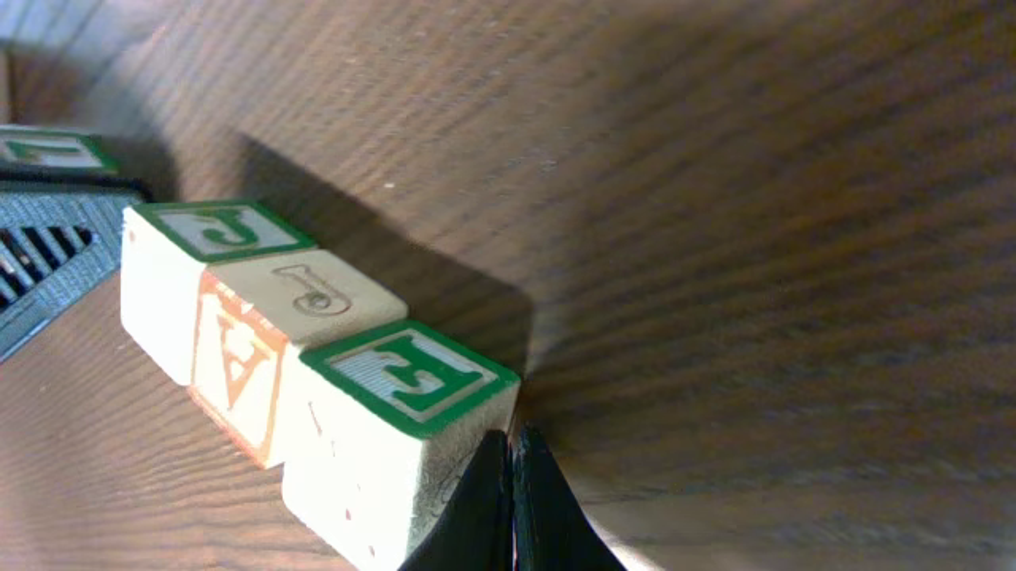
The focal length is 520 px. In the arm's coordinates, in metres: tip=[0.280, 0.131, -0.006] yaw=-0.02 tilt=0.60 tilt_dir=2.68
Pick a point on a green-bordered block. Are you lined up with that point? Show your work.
Green-bordered block: pixel (181, 237)
Spot straight below the gripper: (502, 472)
Gap right in the picture: about -0.065 m
Gap up in the picture: about 0.042 m
Picture right, in the arm's axes = (cos(yaw), sin(yaw)) = (cos(-0.02), sin(-0.02)) = (1.000, -0.020)
Picture up, in the arm's axes = (-sin(yaw), cos(yaw)) = (0.020, 1.000)
Move = gap right * picture right + gap up * picture up = -0.065 * (1.000, -0.020) + 0.042 * (0.020, 1.000) = (-0.064, 0.043) m
Target = tip + move = (0.280, 0.131) + (-0.064, 0.043) = (0.216, 0.174) m
Length of the move = sqrt((-0.064)^2 + 0.043^2) = 0.077 m
Lined up (within 0.02 m)? 0.077 >= 0.02, so no
